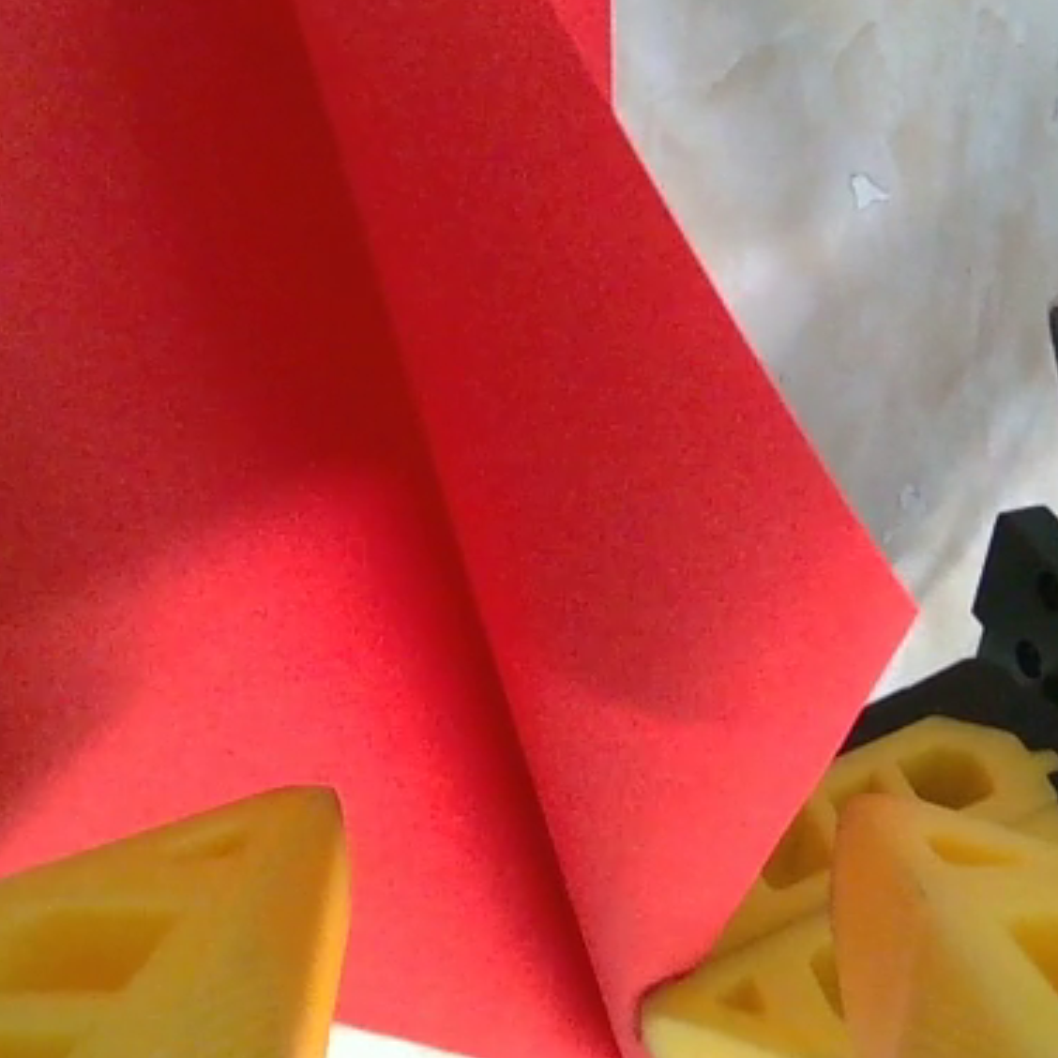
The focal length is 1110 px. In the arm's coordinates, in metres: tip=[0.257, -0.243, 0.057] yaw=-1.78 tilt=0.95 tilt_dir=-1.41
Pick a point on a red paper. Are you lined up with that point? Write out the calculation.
Red paper: pixel (313, 426)
Spot straight below the gripper: (279, 719)
Error right in the picture ~ 0.006 m
Error up in the picture ~ 0.032 m
Picture right, in the arm's axes = (cos(yaw), sin(yaw)) = (cos(-1.78), sin(-1.78)) = (-0.208, -0.978)
Picture up, in the arm's axes = (-sin(yaw), cos(yaw)) = (0.978, -0.208)
Move = error right * picture right + error up * picture up = 0.006 * (-0.208, -0.978) + 0.032 * (0.978, -0.208) = (0.030, -0.013) m
Goal = tip + move = (0.257, -0.243) + (0.030, -0.013) = (0.287, -0.256) m
Length of the move = sqrt(0.030**2 + (-0.013)**2) = 0.033 m
Lined up (within 0.02 m)? 0.033 >= 0.02, so no
